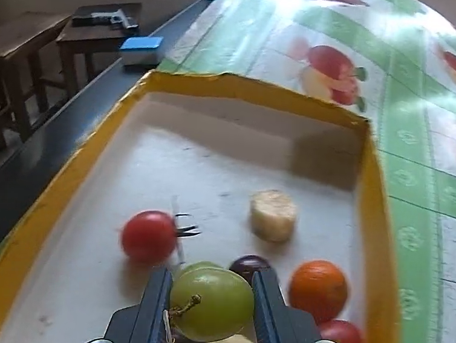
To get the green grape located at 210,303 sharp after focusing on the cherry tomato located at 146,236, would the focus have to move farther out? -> No.
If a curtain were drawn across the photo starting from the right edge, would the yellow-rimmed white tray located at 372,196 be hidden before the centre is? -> Yes.
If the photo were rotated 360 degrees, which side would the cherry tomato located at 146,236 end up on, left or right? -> Left.
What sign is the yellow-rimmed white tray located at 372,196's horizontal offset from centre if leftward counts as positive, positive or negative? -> Negative.
